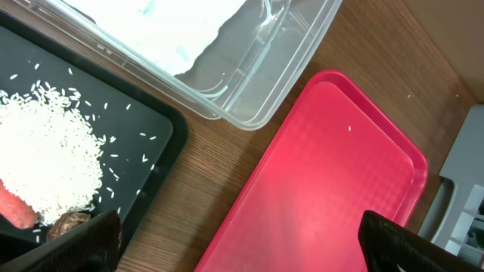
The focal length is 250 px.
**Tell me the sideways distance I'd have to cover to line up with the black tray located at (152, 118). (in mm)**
95 mm to the left

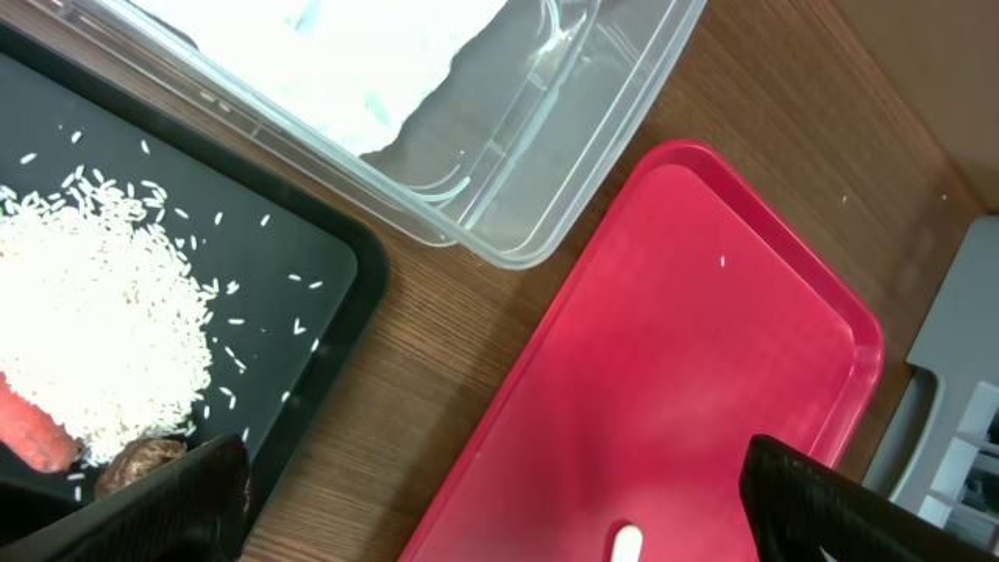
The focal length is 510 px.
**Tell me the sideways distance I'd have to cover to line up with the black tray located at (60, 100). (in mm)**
189 mm to the left

